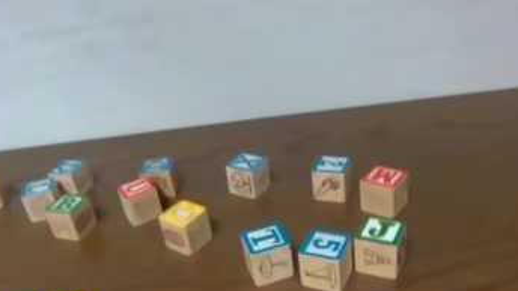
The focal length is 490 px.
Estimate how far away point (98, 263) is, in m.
0.410
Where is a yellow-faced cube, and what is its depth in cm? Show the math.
Position in the image: (184, 219)
Edge pixels: (179, 201), (192, 254)
Size in the image = √((192 - 179)² + (254 - 201)²) = 55 px
Physical size ≈ 4.5 cm
Distance from the camera = focal length × physical size / size in the image = 490 × 4.5 / 55 = 40.1 cm
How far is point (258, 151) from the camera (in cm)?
53.9
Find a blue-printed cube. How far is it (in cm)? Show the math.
Position in the image: (268, 255)
Edge pixels: (261, 226), (275, 280)
Size in the image = √((275 - 261)² + (280 - 226)²) = 56 px
Physical size ≈ 4.0 cm
Distance from the camera = focal length × physical size / size in the image = 490 × 4.0 / 56 = 35.0 cm
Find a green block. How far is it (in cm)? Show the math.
Position in the image: (381, 229)
Edge pixels: (360, 227), (404, 234)
Size in the image = √((404 - 360)² + (234 - 227)²) = 45 px
Physical size ≈ 3.1 cm
Distance from the camera = focal length × physical size / size in the image = 490 × 3.1 / 45 = 33.8 cm
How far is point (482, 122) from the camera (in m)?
0.521
